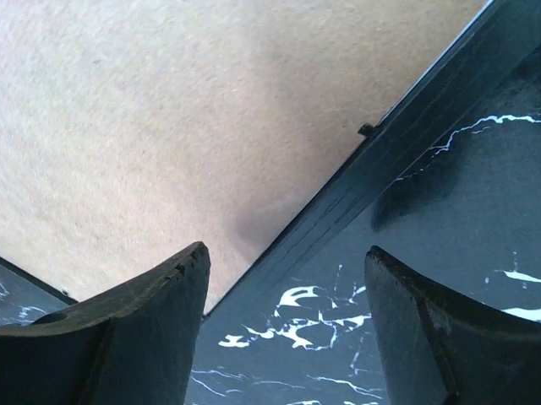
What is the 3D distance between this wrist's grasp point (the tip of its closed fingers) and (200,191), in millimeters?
45

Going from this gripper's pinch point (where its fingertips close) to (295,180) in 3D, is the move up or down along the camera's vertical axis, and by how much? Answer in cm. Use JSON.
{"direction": "up", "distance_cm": 2.8}

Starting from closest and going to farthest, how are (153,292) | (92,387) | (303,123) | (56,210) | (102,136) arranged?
(92,387)
(153,292)
(303,123)
(102,136)
(56,210)

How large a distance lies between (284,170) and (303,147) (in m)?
0.01

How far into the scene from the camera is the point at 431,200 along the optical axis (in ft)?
0.44

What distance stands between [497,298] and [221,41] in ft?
0.50

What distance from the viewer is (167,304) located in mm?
99

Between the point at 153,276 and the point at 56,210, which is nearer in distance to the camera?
the point at 153,276

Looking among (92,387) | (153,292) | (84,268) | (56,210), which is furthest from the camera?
(84,268)

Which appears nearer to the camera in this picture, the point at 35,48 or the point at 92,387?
the point at 92,387

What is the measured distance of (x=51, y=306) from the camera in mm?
286

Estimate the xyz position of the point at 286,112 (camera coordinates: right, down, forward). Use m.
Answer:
(0.006, -0.031, 0.127)

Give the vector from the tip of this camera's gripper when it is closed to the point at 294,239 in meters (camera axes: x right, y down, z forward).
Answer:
(0.005, -0.002, 0.020)

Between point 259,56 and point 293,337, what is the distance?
0.16 metres

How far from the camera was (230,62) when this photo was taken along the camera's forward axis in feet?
0.40

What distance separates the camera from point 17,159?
18.3 cm

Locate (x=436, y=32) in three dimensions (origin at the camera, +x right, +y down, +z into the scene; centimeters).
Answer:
(4.7, -4.8, 10.0)

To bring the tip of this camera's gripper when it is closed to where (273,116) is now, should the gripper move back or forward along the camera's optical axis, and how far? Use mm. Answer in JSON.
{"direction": "back", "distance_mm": 19}

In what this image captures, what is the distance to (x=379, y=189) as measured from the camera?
140 mm

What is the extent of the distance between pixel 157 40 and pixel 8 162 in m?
0.12

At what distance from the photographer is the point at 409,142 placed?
124 millimetres

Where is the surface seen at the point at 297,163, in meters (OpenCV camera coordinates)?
(0.011, -0.015, 0.138)

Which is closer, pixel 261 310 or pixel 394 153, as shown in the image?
pixel 394 153

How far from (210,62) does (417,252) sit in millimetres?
111

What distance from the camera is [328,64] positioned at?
114 mm

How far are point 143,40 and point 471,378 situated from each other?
0.435ft

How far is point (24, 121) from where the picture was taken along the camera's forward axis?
167 mm
